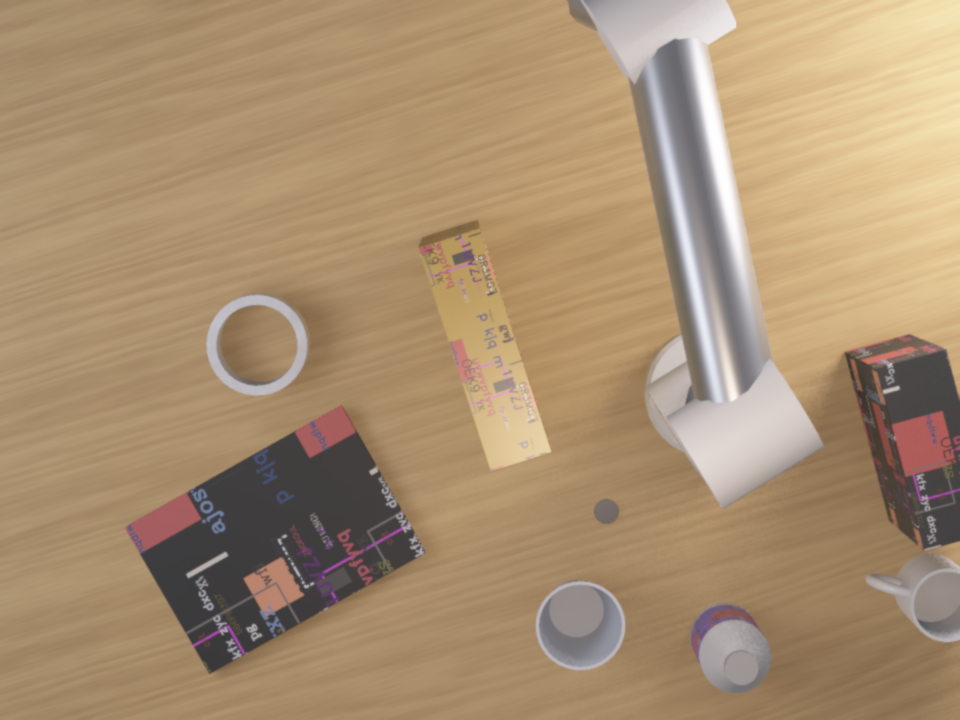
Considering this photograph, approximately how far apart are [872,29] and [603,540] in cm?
54.7

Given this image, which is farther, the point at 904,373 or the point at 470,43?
the point at 470,43

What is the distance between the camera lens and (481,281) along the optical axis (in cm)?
244.4

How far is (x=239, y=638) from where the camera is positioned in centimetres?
274.1

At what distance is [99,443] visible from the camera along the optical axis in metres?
2.75

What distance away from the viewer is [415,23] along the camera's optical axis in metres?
2.72

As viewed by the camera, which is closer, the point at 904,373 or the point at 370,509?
the point at 904,373

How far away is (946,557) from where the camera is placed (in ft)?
9.04

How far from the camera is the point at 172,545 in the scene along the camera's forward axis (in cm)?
273.4

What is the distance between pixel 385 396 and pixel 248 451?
14.1 cm

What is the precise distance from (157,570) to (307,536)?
146 millimetres

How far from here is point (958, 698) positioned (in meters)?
2.77

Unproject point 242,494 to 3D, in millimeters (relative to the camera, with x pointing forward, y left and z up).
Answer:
(2731, 225, -127)

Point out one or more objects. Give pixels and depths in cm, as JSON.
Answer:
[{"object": "book", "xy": [275, 539], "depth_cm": 273.4}]

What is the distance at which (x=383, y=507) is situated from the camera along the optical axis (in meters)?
2.73

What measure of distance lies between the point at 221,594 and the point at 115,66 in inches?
20.05

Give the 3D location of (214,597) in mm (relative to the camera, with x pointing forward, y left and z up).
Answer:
(2738, 252, -225)
